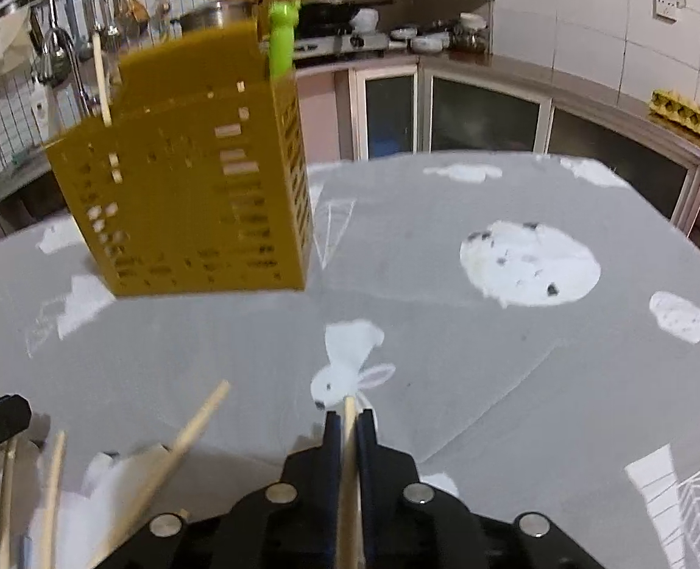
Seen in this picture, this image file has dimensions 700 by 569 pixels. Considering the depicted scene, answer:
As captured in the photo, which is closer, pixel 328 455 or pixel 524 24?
pixel 328 455

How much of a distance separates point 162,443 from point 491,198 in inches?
12.11

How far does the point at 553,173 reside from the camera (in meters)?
0.359

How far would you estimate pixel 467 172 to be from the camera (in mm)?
345

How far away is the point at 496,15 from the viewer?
1358mm

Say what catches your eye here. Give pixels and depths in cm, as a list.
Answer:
- green-handled utensil (282, 39): 19.3 cm
- single wooden chopstick (346, 563): 9.0 cm
- grey tablecloth (468, 380): 17.8 cm
- yellow slotted utensil holder (187, 197): 19.6 cm

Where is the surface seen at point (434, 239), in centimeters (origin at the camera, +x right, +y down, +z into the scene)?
(6.0, -3.3, 26.6)

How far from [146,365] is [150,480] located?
0.075 metres

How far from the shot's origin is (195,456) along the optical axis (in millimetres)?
152

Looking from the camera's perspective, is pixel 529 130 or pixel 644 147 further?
pixel 529 130

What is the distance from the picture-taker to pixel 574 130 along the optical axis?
931 millimetres

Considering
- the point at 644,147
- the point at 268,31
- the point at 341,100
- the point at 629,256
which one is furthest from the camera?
the point at 341,100

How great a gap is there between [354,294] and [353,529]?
0.488 feet

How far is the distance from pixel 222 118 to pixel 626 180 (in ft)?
3.792

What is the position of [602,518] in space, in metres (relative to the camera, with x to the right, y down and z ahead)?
(0.113, 0.099, 0.113)

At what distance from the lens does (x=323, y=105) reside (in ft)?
3.910

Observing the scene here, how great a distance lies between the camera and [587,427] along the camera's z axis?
0.149 m

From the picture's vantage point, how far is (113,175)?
7.16 inches
